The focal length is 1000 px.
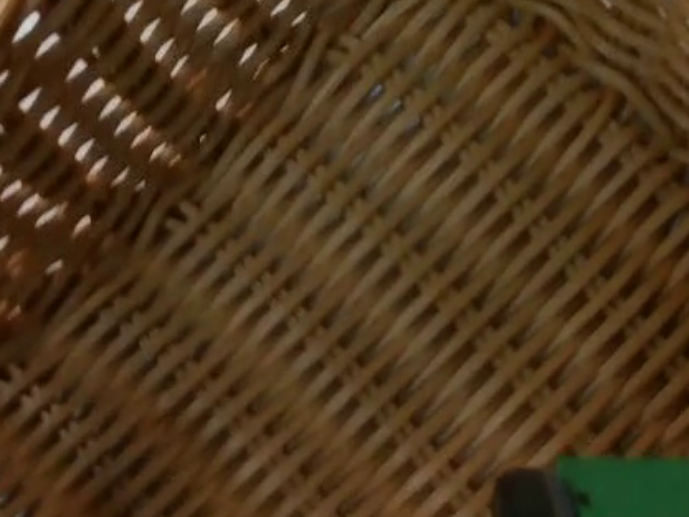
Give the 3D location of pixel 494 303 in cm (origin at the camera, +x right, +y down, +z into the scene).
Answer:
(3.0, 0.9, 19.9)

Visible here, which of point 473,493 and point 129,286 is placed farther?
point 129,286

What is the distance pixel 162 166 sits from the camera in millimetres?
209

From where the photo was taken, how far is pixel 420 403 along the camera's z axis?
0.647 ft

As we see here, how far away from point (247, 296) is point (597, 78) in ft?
0.277

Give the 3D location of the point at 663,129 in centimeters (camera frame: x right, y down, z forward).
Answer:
(6.3, -2.6, 19.9)

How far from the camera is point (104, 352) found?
0.210 metres

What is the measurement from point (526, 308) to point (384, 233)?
1.28 inches

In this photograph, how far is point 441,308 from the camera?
201mm

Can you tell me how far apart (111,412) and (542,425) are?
8.7cm

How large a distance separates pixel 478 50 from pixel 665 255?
0.057m

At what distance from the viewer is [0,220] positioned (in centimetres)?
19.5

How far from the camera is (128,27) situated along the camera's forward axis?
186mm

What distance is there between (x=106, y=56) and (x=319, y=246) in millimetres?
55

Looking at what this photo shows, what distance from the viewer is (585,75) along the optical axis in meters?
0.204

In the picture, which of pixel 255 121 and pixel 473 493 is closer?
pixel 473 493

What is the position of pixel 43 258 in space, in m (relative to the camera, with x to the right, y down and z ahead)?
(-0.060, 0.000, 0.206)

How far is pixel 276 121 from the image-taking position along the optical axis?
0.698ft

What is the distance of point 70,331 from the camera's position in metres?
0.212

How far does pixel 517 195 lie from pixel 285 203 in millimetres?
48
